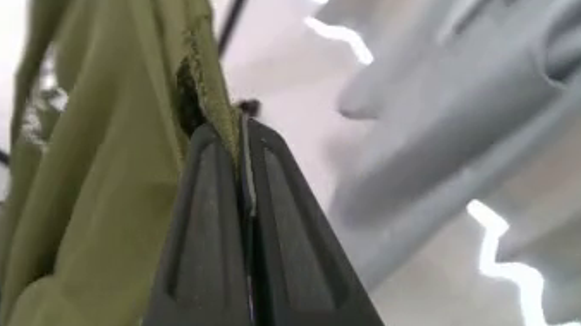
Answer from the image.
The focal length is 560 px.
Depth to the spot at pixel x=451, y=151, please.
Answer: 0.58 metres
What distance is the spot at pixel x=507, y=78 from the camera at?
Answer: 0.51 metres
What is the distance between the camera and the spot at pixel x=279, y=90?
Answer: 1.50 metres
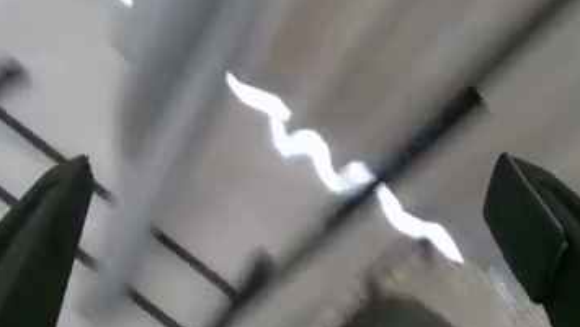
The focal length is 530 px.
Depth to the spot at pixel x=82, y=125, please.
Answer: 1.18 metres
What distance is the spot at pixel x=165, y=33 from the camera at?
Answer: 0.49 metres
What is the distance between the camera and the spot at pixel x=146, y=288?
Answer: 1.05 metres
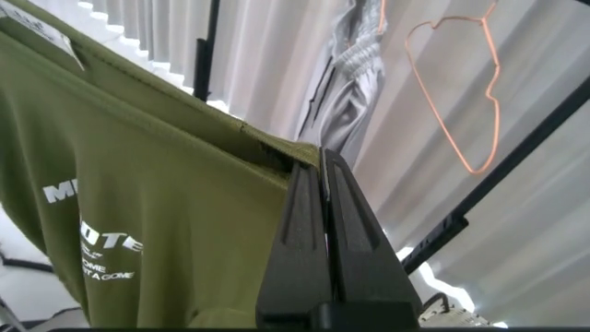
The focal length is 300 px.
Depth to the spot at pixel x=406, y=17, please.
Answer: 1.00 metres
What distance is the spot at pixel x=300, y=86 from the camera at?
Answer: 1.40 metres
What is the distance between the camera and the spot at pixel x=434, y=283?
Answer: 1.33 metres
